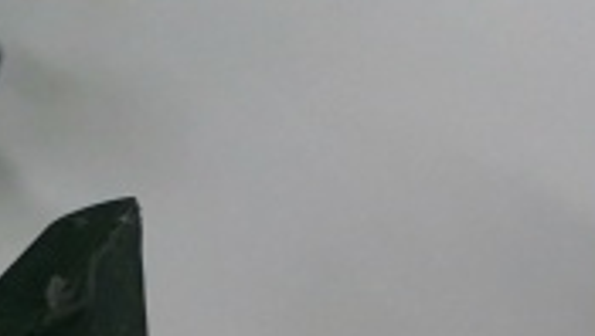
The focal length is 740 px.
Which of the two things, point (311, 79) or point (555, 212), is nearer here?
point (555, 212)

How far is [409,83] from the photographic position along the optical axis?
0.36 metres

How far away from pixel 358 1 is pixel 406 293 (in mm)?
191

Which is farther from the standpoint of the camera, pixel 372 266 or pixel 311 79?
pixel 311 79

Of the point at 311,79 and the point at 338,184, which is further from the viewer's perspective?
the point at 311,79

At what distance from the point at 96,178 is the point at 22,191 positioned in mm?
33

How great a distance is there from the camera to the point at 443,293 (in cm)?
27.7

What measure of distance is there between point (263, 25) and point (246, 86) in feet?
0.16

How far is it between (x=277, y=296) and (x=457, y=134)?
0.12m

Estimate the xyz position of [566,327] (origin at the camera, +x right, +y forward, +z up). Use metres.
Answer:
(0.098, 0.263, -0.058)

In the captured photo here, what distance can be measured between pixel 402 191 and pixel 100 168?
0.14 metres

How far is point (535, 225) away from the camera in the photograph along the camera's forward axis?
29.6 centimetres

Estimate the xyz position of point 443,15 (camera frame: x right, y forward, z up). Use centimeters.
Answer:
(7.8, 39.5, 8.1)

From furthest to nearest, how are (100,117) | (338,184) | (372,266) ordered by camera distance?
(100,117) → (338,184) → (372,266)

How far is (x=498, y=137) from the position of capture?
0.33m

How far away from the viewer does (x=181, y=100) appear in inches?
14.34

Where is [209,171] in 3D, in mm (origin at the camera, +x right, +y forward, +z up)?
(-39, 330, -2)

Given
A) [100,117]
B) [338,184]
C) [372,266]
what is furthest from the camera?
[100,117]

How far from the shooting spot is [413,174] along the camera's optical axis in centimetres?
32.0

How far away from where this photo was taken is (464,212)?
0.995 ft

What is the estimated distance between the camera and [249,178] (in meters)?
0.33

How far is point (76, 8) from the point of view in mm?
421
